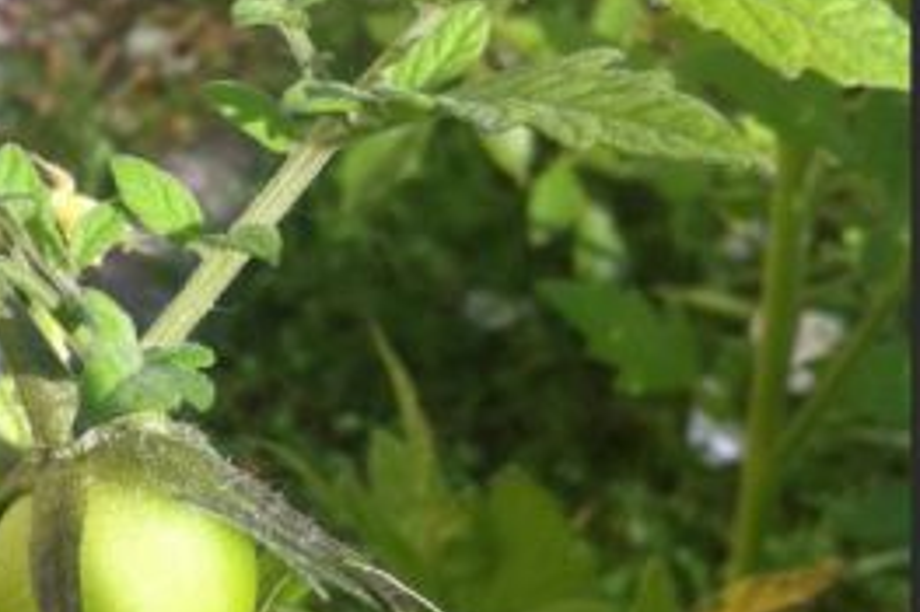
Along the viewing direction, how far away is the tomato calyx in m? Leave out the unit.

0.443

